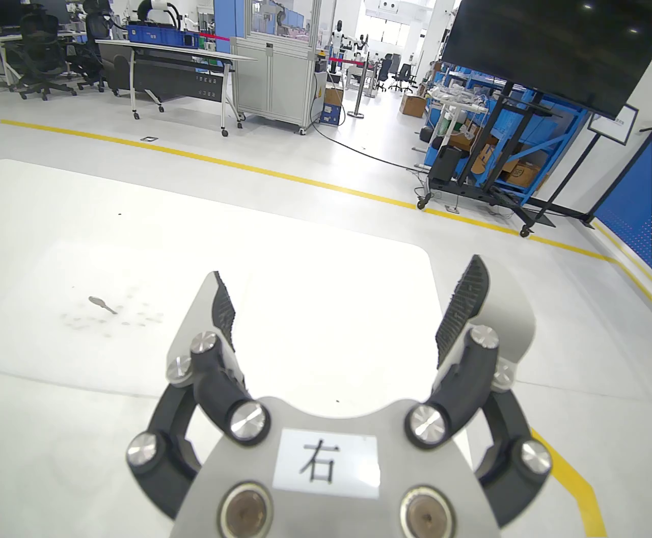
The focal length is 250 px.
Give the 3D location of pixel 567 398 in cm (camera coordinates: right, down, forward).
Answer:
(109.7, 65.9, 107.3)

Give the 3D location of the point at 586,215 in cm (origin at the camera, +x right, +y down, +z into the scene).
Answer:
(285.2, -48.5, 261.8)

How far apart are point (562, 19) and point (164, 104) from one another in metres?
4.077

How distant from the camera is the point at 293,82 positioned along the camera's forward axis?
9.080ft

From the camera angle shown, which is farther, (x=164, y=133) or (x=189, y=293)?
(x=164, y=133)

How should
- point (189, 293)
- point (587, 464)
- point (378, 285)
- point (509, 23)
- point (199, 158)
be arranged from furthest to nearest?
point (199, 158), point (509, 23), point (587, 464), point (378, 285), point (189, 293)

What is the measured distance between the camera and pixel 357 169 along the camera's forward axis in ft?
8.377

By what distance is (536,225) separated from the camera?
7.544ft

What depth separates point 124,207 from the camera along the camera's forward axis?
16.86 inches

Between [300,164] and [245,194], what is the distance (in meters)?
0.790

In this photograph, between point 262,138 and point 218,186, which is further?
point 262,138

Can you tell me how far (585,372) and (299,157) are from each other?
269.8 centimetres

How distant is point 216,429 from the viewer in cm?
23.2

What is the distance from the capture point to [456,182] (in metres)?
2.298

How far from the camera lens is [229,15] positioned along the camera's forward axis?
204.06 inches

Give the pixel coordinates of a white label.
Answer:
(326, 461)

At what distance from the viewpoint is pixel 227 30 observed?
5.297m

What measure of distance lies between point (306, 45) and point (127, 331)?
329.4 centimetres
